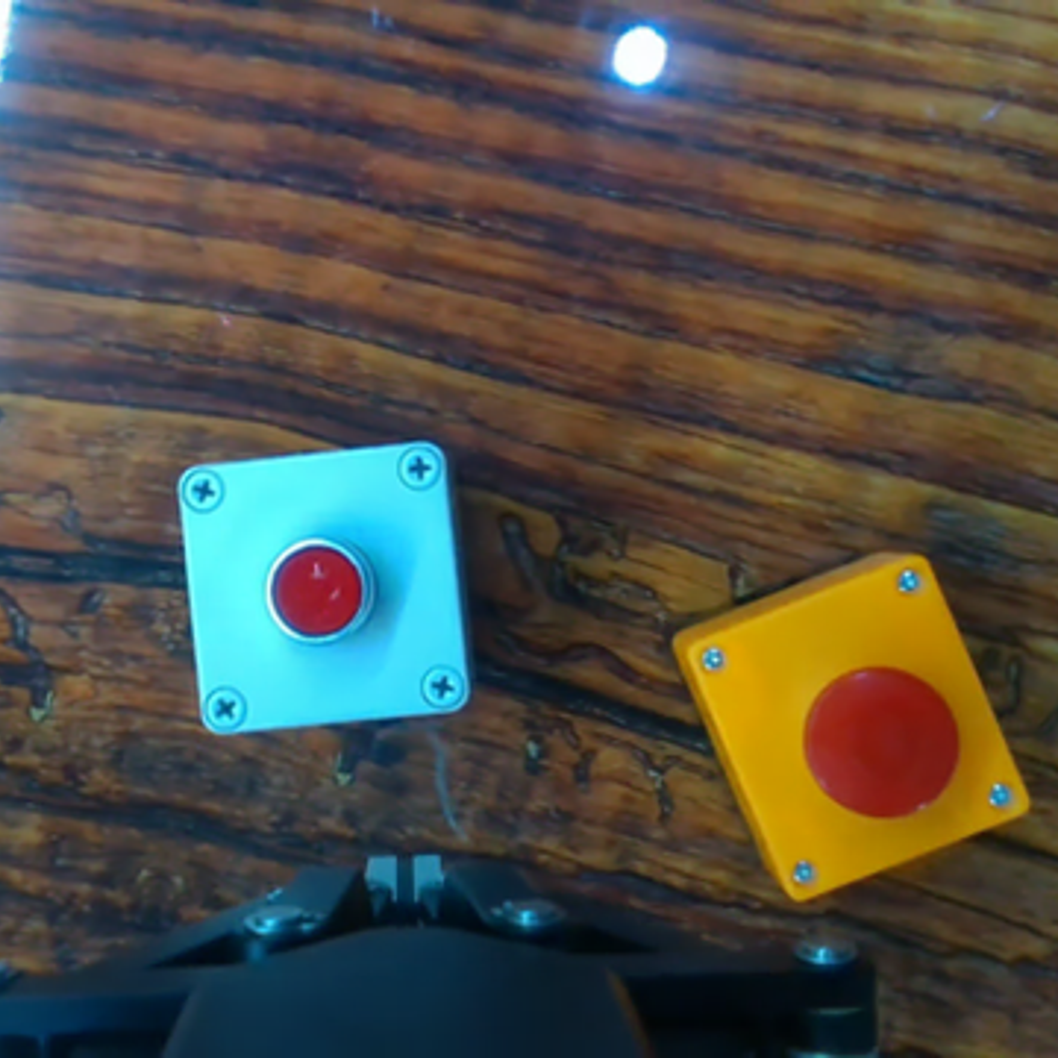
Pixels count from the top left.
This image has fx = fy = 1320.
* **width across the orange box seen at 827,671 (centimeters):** 7.3
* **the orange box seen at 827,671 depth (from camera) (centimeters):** 37.2
